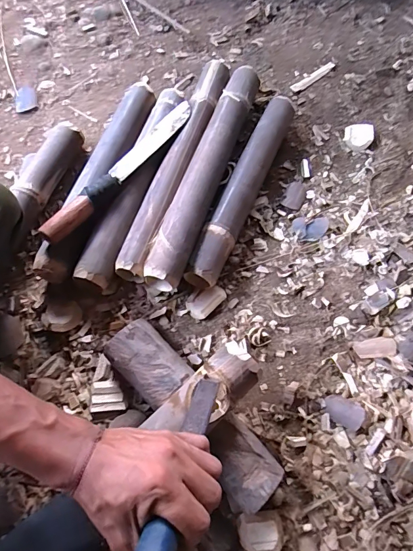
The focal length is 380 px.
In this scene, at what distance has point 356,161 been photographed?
27.93 inches

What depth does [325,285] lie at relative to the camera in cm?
59.8

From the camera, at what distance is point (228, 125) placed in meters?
0.636

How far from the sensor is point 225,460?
1.511 ft

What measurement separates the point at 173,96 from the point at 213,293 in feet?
1.220

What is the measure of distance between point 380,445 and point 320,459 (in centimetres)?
7.7

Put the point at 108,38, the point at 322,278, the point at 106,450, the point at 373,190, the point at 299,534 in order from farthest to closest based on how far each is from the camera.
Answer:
the point at 108,38 > the point at 373,190 > the point at 322,278 > the point at 299,534 > the point at 106,450

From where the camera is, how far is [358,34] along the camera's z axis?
2.684ft

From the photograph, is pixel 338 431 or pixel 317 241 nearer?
pixel 338 431

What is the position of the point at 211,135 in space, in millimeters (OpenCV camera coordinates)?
(7, -229, 622)

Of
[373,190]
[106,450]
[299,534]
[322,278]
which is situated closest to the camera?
[106,450]

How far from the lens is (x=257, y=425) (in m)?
0.520

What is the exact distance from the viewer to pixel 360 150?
2.349 ft

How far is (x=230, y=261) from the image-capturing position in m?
0.601

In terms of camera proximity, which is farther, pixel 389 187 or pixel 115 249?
pixel 389 187

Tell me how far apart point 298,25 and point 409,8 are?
0.259 metres

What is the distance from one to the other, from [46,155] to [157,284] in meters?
0.304

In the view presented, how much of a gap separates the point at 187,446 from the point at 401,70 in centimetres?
84.6

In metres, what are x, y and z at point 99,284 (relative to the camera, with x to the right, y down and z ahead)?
(-0.156, 0.012, 0.553)

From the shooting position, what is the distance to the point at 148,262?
514 mm

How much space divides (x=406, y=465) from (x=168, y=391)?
1.001ft

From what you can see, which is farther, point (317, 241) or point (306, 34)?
point (306, 34)

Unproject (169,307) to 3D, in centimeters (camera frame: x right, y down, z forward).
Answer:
(-5.7, 4.8, 57.9)
